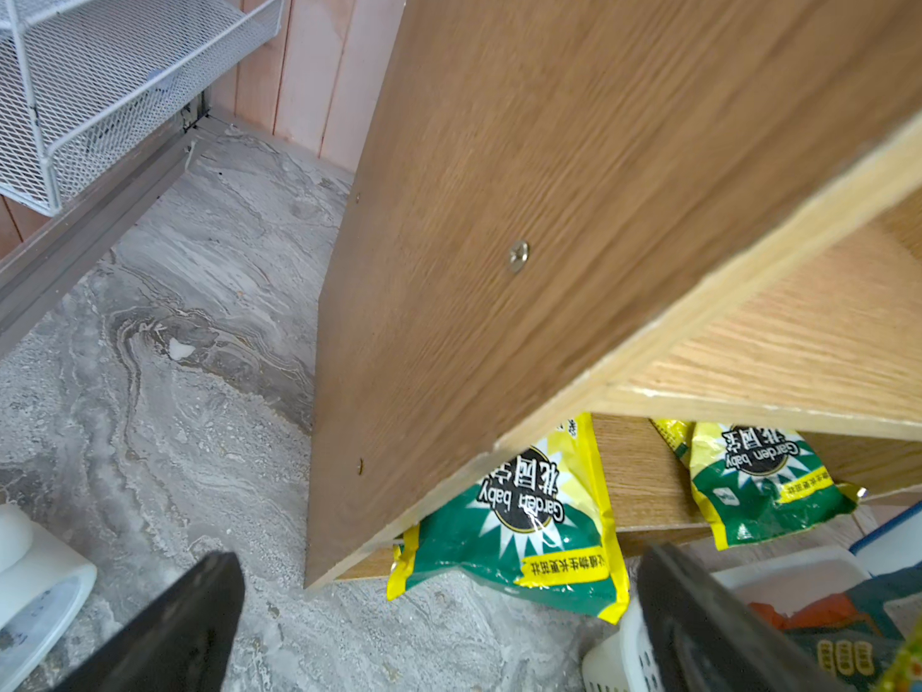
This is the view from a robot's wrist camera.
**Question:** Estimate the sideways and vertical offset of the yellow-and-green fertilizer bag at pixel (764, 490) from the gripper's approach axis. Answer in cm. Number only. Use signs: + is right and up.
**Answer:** (19.7, -11.4)

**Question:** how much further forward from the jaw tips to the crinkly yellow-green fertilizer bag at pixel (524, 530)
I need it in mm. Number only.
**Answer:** 67

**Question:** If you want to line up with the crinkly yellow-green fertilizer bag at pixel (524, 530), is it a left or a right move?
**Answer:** right

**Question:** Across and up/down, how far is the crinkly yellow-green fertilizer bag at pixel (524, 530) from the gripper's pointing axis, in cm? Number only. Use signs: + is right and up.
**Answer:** (3.7, -7.4)

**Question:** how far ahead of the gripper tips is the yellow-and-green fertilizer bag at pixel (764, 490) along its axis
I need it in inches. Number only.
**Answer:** 4.9

